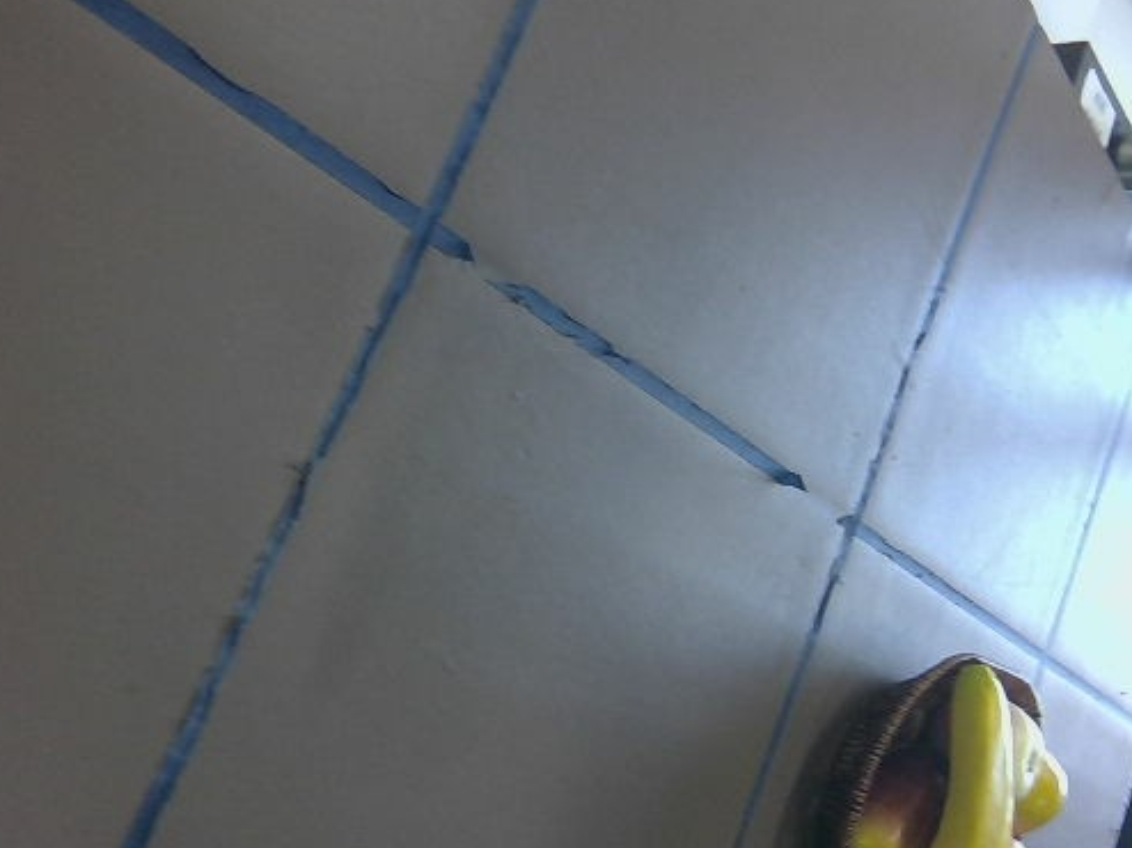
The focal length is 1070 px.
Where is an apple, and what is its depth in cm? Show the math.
Location: (897, 826)
Endpoints: (865, 804), (934, 831)
Apparent size = sqrt((934 - 865)**2 + (831 - 804)**2) = 74 px
True size ~ 4.9 cm
Depth = focal length * true size / apparent size = 1070 * 4.9 / 74 = 70.9 cm
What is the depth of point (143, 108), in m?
0.347
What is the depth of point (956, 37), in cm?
70.2
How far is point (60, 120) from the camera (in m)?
0.331
